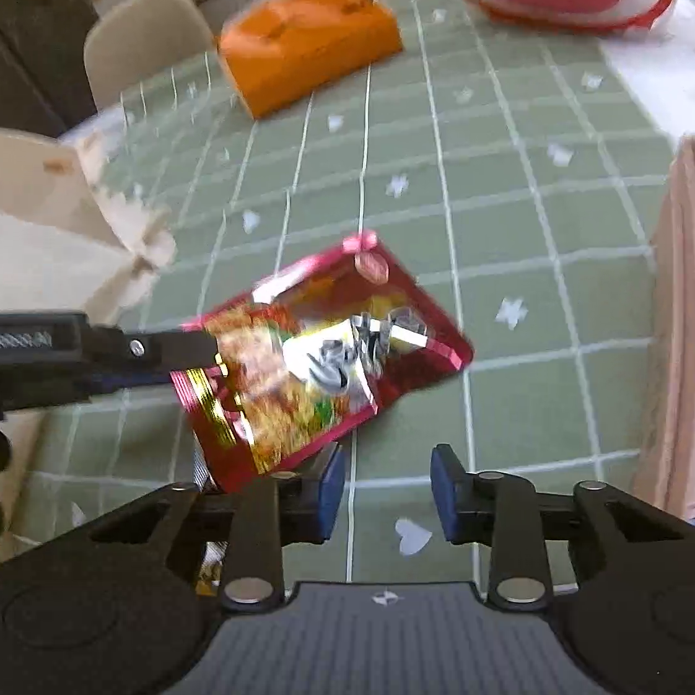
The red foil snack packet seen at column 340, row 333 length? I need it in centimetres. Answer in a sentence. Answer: The actual length of the red foil snack packet seen at column 340, row 333 is close to 12.4 cm.
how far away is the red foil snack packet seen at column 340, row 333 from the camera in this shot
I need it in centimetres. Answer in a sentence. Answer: The distance from the camera to the red foil snack packet seen at column 340, row 333 is 20.3 cm.
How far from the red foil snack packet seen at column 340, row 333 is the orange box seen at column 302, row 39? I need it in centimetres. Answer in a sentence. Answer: From the orange box seen at column 302, row 39 to the red foil snack packet seen at column 340, row 333 it is 28.1 cm.
